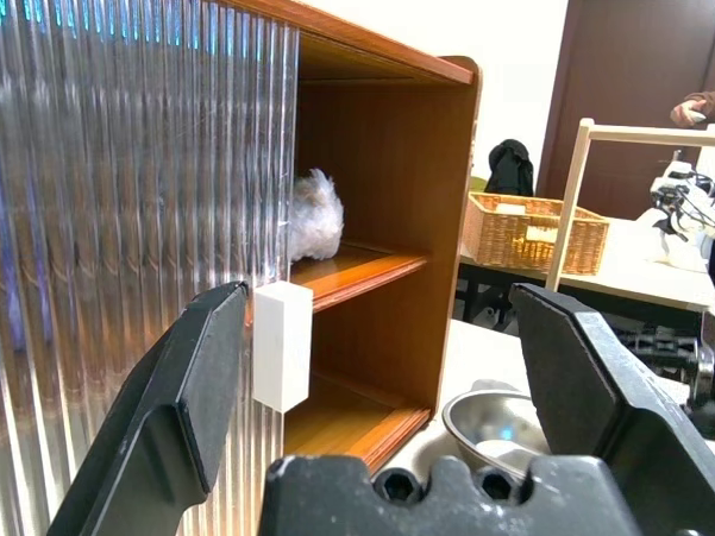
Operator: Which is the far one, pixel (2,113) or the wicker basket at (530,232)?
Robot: wicker basket at (530,232)
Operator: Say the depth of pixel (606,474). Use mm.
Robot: 62
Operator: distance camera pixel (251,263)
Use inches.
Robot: 8.7
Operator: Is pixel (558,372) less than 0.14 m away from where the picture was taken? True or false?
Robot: true
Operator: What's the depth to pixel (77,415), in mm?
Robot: 160
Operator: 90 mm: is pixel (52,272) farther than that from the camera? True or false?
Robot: true
